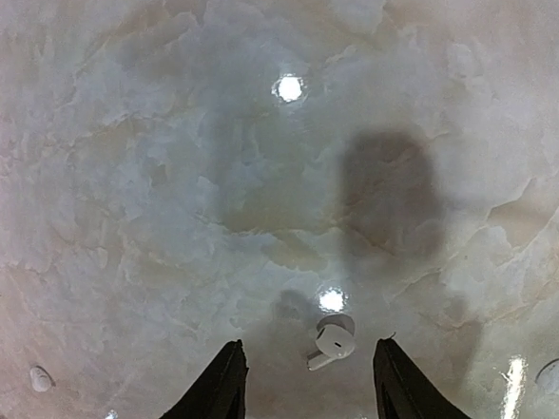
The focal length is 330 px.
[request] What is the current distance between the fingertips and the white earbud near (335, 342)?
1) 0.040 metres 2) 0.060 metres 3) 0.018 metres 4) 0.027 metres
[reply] 2) 0.060 metres
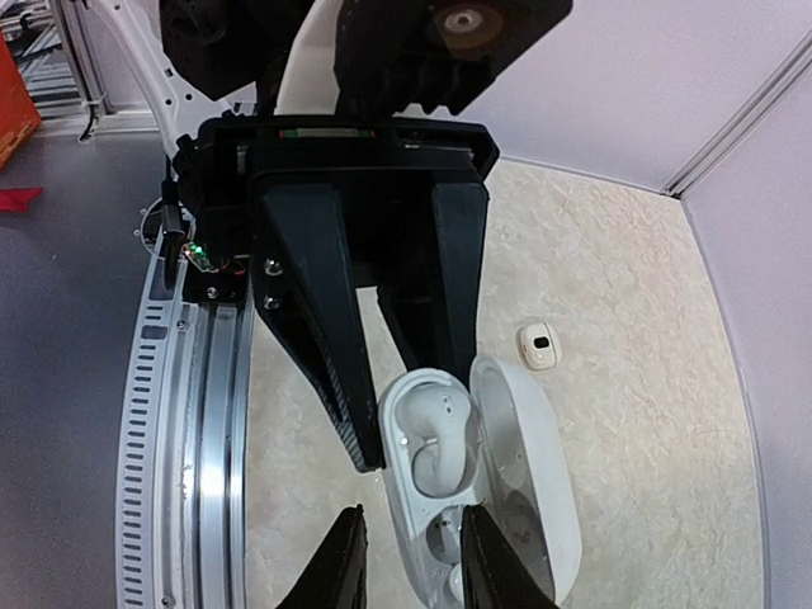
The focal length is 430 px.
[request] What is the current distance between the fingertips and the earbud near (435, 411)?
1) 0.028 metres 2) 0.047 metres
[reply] 1) 0.028 metres
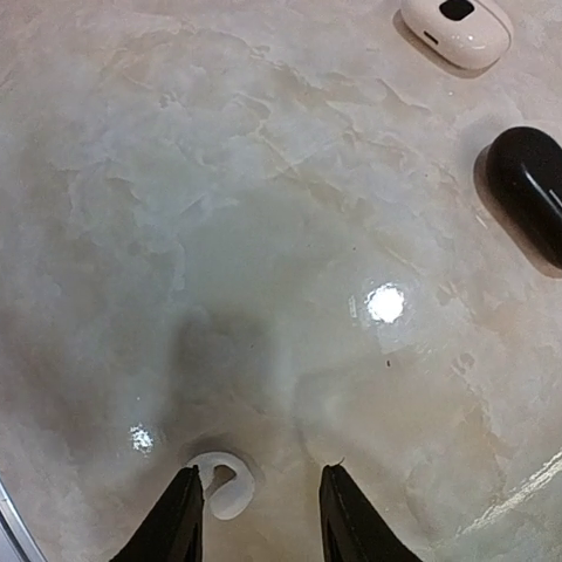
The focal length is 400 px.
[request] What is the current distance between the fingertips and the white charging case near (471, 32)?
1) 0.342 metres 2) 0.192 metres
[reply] 2) 0.192 metres
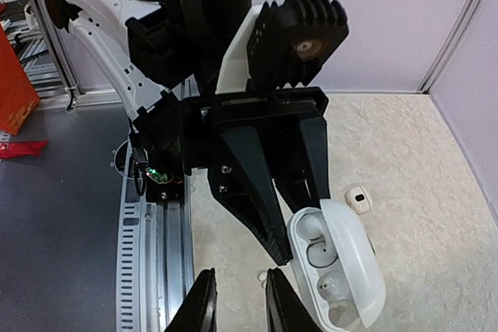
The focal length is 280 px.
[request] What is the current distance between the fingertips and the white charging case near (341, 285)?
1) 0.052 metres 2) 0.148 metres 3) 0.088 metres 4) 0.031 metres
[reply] 1) 0.052 metres
